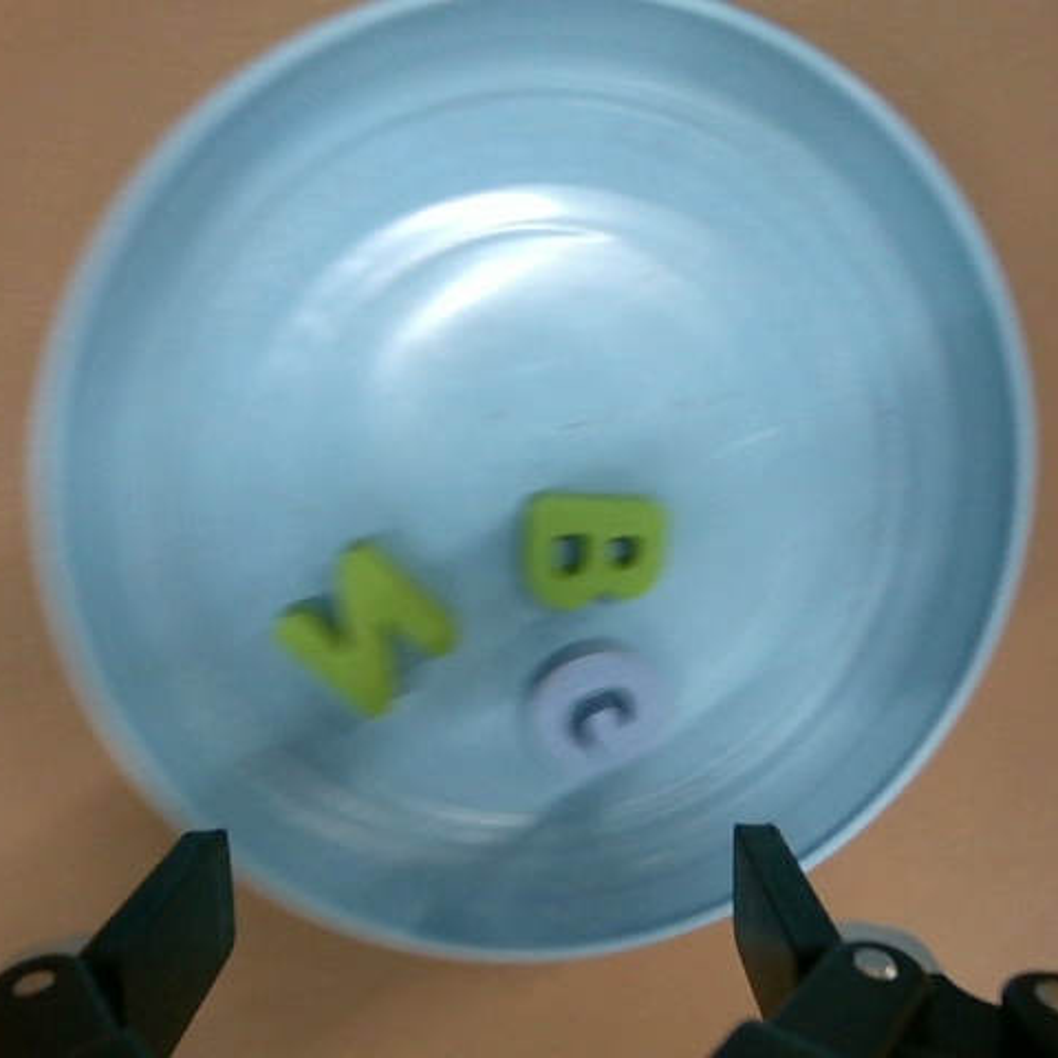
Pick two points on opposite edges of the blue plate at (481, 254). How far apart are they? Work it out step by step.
True span ≈ 20.1 cm
Edge pixels: (34, 479), (1030, 479)
Span in the image = 1030 − 34 = 996 px
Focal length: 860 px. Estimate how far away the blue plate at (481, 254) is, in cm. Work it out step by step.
Depth = focal length × true span / span in the image = 860 × 20.1 / 996 = 17.4 cm
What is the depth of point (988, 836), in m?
0.23
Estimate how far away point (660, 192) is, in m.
0.17
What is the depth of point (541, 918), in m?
0.20
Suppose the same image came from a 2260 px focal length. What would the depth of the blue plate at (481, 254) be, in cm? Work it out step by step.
Depth = focal length × true span / span in the image = 2260 × 20.1 / 996 = 45.6 cm
